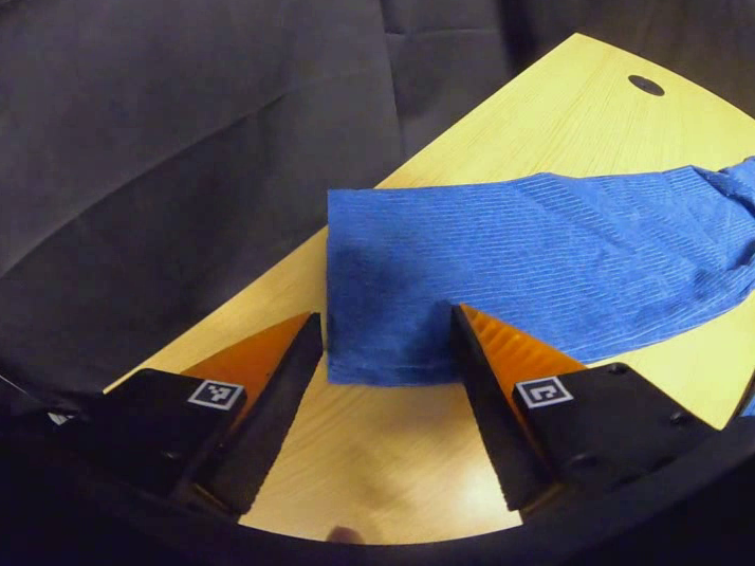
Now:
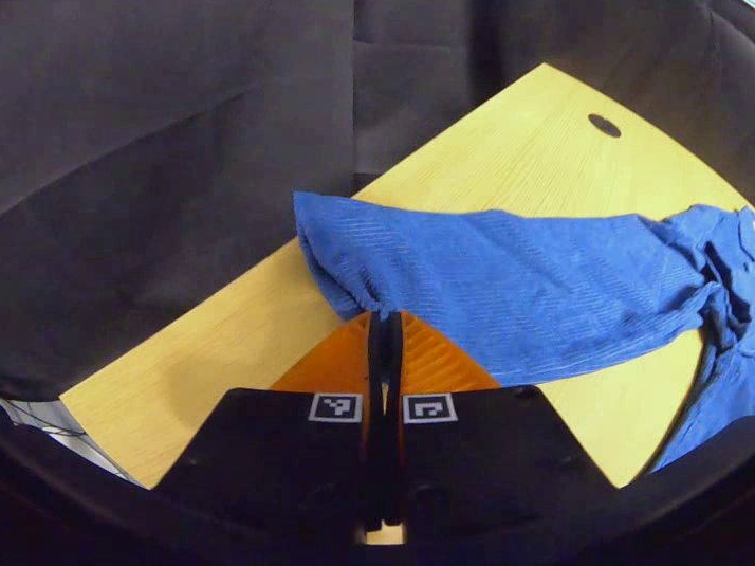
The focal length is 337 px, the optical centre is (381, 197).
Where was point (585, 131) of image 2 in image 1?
[627, 92]
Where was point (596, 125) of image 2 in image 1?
[638, 85]
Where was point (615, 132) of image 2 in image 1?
[659, 91]
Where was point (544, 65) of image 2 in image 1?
[576, 34]
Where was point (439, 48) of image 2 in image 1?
[470, 30]
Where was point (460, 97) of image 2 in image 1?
[500, 76]
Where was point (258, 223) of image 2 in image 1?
[313, 220]
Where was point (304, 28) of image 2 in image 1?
[333, 25]
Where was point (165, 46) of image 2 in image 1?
[200, 56]
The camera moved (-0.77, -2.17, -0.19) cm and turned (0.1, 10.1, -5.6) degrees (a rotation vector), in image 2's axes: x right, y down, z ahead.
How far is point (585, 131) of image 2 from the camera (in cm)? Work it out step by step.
Same point in image 1: (627, 92)
Lens distortion: too large to triangulate
Depth ≈ 37.7 cm
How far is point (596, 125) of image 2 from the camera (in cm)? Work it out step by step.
Same point in image 1: (638, 85)
Lens distortion: too large to triangulate
Depth ≈ 39.6 cm
